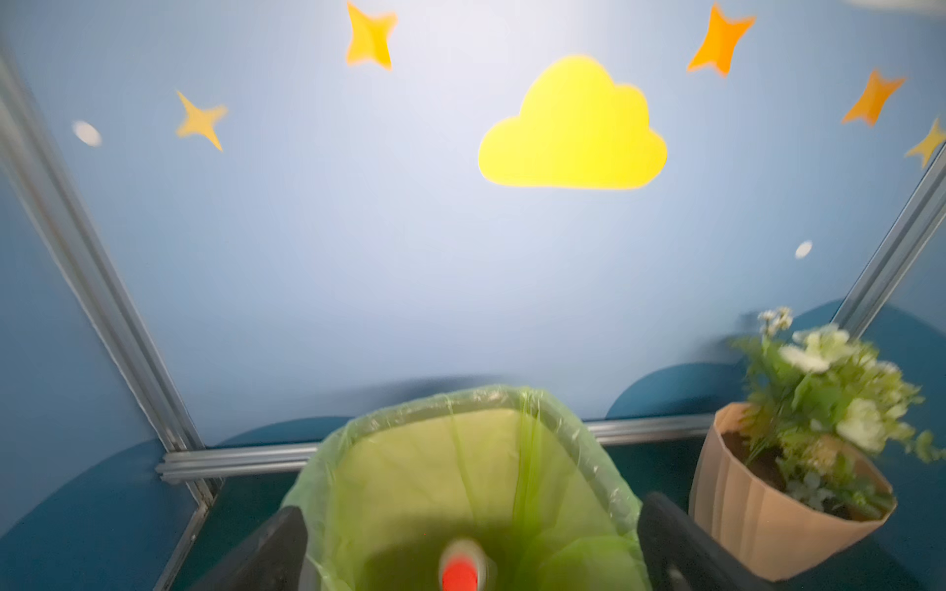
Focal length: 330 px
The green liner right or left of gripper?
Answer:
Left
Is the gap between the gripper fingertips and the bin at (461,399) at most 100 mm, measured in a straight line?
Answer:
No
